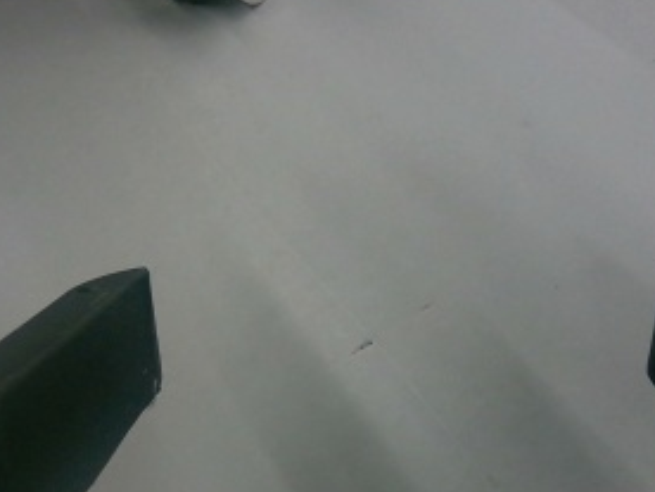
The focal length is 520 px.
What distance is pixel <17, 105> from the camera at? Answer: 0.18 meters
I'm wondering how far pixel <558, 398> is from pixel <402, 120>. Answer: 0.09 meters
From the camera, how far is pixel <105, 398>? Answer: 0.08 meters
